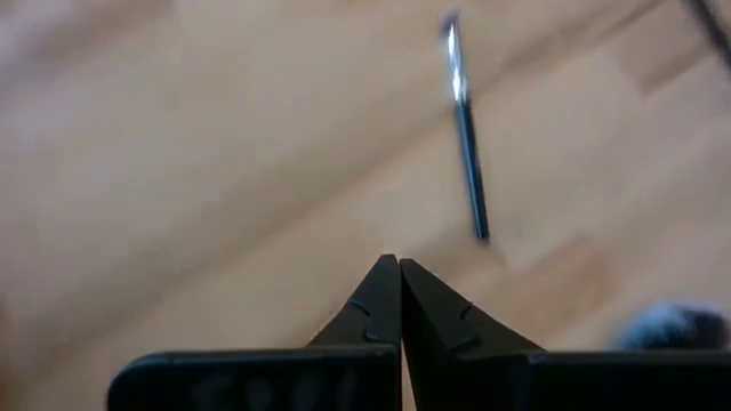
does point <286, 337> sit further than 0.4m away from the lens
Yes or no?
No
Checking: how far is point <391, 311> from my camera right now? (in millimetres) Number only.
72
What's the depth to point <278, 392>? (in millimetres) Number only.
37
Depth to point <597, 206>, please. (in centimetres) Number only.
21.5
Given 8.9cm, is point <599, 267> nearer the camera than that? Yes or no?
No
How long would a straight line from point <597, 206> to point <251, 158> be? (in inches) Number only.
7.9
